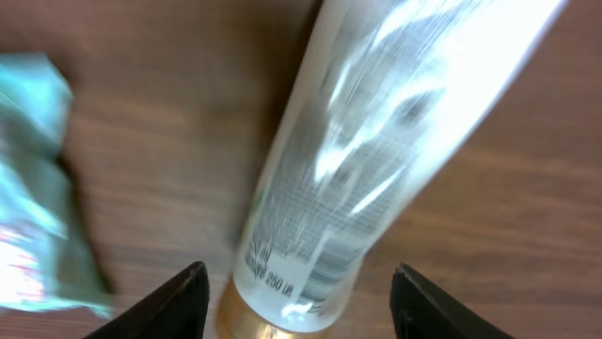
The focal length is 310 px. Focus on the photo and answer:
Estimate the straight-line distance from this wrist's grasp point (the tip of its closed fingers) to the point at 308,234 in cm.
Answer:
1.5

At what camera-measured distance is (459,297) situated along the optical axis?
0.573 ft

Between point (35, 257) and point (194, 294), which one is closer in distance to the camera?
point (194, 294)

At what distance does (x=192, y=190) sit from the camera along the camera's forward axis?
5.59 inches

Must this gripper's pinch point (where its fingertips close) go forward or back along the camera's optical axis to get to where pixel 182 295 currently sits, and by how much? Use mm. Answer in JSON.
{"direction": "back", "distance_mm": 20}

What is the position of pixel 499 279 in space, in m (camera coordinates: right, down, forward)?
(0.113, 0.063, 0.171)

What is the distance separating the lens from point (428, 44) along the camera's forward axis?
80 mm

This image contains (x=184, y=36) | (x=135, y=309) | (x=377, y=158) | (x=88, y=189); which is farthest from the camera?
(x=88, y=189)

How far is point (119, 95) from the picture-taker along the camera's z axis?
12.4 cm

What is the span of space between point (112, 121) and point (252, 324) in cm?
10.1

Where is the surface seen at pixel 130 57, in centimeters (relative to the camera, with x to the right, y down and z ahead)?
(-6.6, -4.3, 11.9)

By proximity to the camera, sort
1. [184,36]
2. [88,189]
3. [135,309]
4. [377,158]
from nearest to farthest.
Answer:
[135,309], [377,158], [184,36], [88,189]

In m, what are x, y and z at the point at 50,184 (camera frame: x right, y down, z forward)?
(-0.100, 0.006, 0.121)

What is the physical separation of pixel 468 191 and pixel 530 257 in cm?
6.1

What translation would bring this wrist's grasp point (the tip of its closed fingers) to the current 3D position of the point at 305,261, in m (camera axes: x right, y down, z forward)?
(0.003, -0.003, 0.008)

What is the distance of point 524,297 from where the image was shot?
0.581 feet

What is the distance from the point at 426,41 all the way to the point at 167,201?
0.124 meters

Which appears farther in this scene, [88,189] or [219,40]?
[88,189]

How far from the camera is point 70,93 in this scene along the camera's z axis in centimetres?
12.1

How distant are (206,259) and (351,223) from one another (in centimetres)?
9.2

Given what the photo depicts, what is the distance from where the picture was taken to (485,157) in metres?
0.142

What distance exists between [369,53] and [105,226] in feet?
0.469

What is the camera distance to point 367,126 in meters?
0.088

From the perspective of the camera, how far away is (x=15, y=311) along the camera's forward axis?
165mm

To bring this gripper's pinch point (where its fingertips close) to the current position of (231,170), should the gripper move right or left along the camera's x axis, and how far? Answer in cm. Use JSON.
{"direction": "left", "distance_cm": 3.0}

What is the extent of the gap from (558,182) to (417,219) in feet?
0.232
